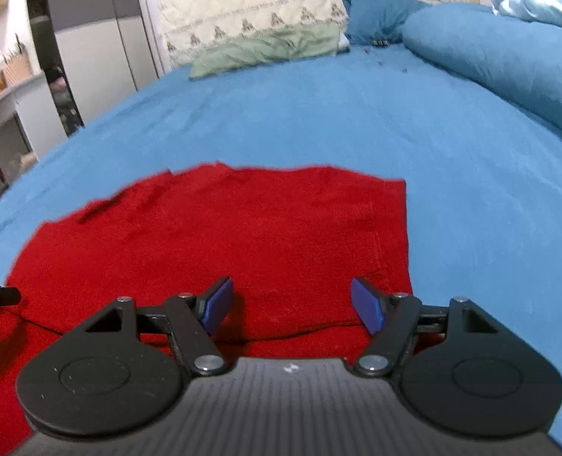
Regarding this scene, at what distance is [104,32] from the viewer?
95.8cm

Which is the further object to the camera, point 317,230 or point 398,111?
point 398,111

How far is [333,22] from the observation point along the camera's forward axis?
1.088 metres

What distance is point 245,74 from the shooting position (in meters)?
0.834

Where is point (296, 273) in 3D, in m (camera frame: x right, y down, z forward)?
(0.009, 0.026, 0.160)

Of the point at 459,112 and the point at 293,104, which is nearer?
the point at 459,112

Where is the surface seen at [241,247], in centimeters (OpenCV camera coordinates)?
(-2.6, 1.3, 18.3)

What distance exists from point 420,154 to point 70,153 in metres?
0.771

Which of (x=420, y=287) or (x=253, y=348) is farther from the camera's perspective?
(x=420, y=287)

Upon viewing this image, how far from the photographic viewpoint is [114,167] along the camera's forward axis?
42.6 centimetres

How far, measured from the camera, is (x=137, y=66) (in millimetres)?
1291

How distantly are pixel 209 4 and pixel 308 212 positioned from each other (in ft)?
5.030

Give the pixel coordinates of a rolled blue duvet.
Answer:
(512, 55)

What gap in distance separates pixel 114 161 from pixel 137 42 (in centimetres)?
140.8

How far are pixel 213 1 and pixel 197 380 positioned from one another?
1.642m

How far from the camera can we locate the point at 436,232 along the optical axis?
0.198 metres

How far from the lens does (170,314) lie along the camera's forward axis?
8.3 centimetres

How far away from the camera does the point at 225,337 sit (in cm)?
13.5
